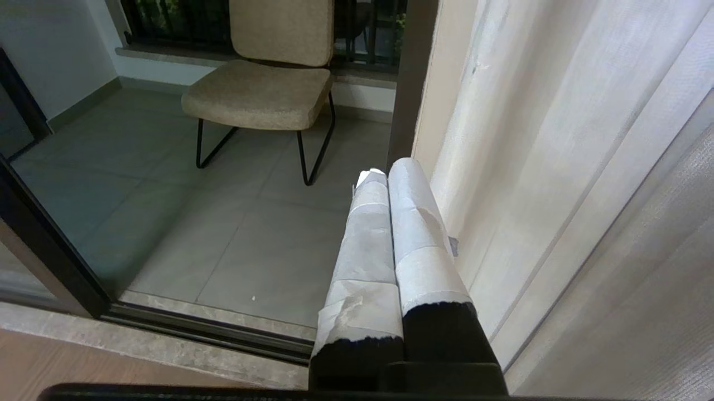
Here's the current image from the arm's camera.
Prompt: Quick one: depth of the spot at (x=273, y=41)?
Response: 178.4 cm

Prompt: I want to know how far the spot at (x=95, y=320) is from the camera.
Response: 119.3 cm

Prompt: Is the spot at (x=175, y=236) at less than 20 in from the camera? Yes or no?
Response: no

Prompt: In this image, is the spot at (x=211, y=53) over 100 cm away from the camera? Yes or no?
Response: yes

